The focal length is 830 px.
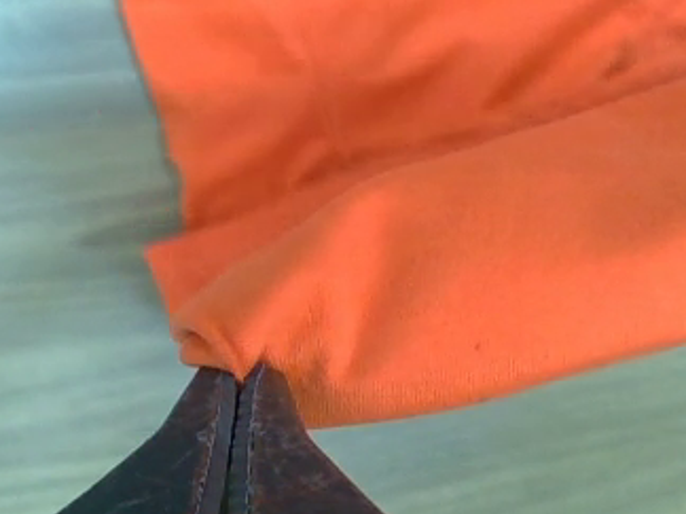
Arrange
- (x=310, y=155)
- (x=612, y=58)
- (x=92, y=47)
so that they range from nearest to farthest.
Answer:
(x=92, y=47) < (x=310, y=155) < (x=612, y=58)

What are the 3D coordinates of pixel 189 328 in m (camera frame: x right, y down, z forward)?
(-0.026, 0.012, 0.139)

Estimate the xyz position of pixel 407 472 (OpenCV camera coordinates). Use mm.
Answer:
(26, 88, 335)

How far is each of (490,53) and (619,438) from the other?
180 millimetres

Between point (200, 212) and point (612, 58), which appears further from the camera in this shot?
point (612, 58)

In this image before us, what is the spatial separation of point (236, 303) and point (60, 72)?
0.157 m

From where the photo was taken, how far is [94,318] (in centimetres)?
27.9

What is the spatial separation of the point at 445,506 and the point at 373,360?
21.7 centimetres

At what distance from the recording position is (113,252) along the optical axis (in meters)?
0.277

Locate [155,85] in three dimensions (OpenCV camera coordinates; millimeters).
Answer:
(-62, -56, 270)

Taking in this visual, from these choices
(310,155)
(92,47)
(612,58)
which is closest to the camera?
(92,47)

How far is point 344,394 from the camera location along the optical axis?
14.9cm

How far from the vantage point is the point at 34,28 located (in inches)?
10.06

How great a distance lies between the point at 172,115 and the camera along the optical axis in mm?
274

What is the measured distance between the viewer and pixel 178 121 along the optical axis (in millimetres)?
275

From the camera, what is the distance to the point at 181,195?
281mm

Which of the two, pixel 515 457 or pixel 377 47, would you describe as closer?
pixel 377 47

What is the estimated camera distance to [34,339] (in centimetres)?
27.3

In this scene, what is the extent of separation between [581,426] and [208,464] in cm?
29.5

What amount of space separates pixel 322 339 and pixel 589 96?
0.211 metres

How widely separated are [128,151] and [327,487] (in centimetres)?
20.6

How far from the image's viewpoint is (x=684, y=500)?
0.391 metres
